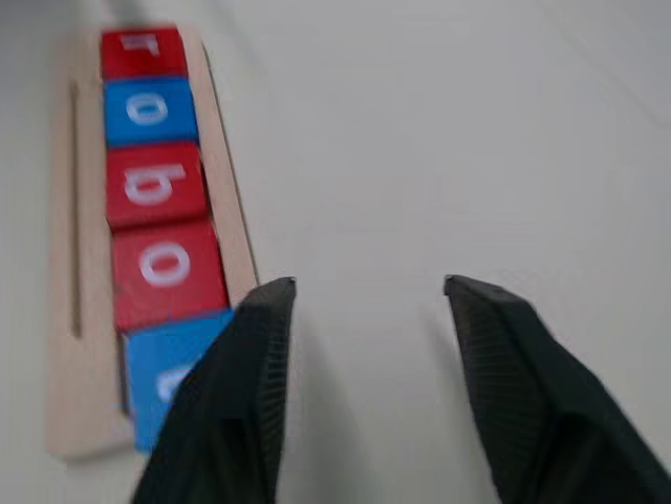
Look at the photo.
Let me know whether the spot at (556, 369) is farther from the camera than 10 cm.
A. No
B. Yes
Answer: A
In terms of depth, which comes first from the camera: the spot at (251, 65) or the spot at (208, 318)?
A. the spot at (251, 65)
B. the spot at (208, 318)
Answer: B
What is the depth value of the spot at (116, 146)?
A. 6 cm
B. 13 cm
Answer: B
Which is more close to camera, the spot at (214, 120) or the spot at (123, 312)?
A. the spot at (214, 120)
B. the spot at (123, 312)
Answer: B
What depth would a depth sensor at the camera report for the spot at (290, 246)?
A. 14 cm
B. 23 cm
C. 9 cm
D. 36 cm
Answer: A
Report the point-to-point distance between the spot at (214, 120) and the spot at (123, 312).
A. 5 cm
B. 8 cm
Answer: B
